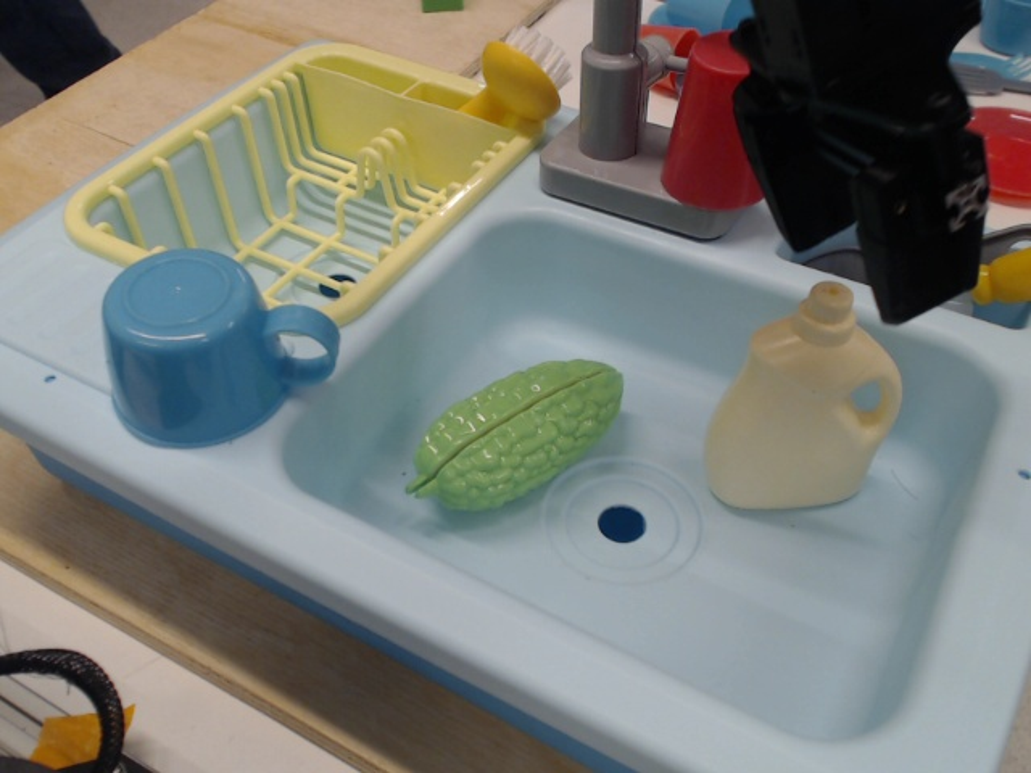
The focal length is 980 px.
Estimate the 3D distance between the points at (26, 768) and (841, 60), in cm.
27.6
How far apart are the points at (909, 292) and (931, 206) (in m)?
0.028
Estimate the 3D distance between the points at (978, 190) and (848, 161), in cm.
4.4
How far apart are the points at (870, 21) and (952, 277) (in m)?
0.072
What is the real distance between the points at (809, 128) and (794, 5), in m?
0.050
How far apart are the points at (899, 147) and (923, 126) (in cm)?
1.7
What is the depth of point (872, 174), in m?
0.237
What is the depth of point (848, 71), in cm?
24.2
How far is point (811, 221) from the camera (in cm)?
30.9
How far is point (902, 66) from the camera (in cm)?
23.9
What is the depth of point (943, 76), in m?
0.229
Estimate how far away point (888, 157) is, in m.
0.239
